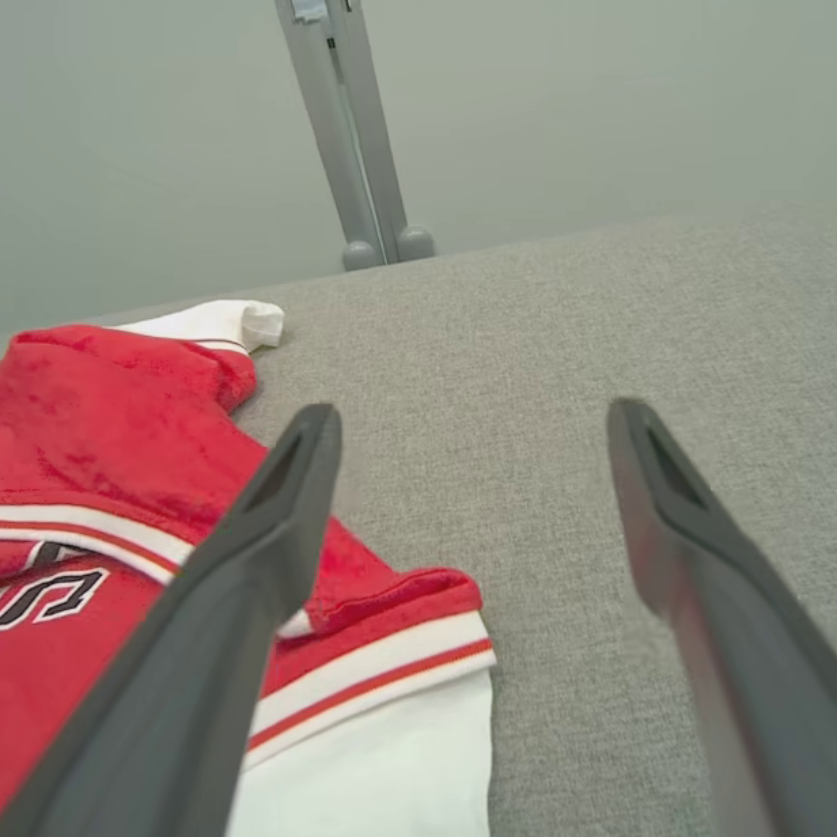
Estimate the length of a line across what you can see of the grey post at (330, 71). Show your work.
Actual span ~ 7.8 cm
Opposite edges: (297, 80), (373, 60)
Apparent span = sqrt((373 - 297)**2 + (80 - 60)**2) = 79 px
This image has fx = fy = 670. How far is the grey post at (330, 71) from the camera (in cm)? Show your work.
Depth = focal length * actual span / apparent span = 670 * 7.8 / 79 = 66.2 cm
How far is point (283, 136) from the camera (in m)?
0.691
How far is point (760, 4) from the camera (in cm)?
65.2
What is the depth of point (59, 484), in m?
0.270
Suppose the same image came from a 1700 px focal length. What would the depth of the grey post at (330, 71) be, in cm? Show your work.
Depth = focal length * actual span / apparent span = 1700 * 7.8 / 79 = 167.8 cm
